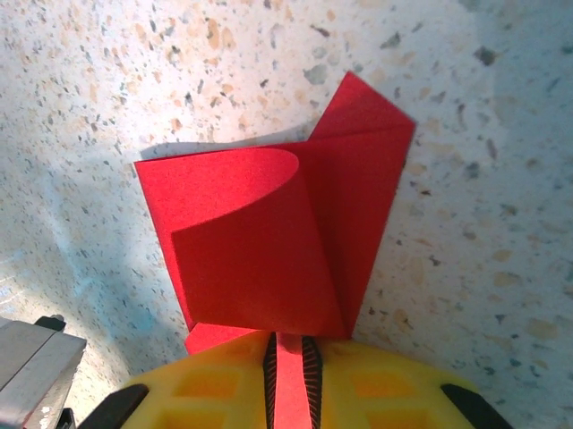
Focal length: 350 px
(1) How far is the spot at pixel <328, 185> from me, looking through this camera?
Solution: 6.9 centimetres
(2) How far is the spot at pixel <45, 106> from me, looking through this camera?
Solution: 12.6 centimetres
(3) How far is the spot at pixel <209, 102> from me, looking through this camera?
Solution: 8.1 centimetres
